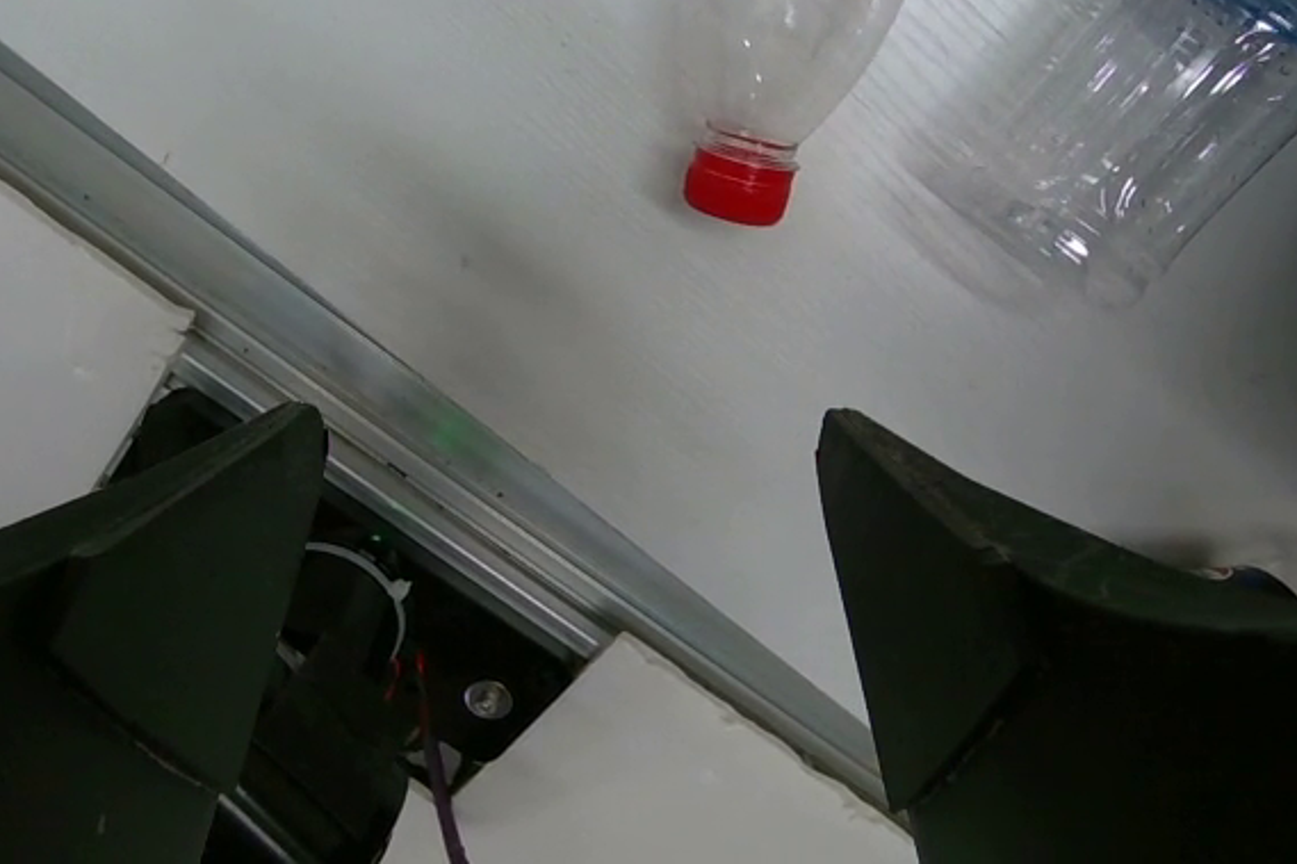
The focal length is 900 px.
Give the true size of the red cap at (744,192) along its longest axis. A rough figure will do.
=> 31 mm.
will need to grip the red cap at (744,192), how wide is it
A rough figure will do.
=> 17 mm.
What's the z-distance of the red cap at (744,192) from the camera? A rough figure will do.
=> 260 mm.
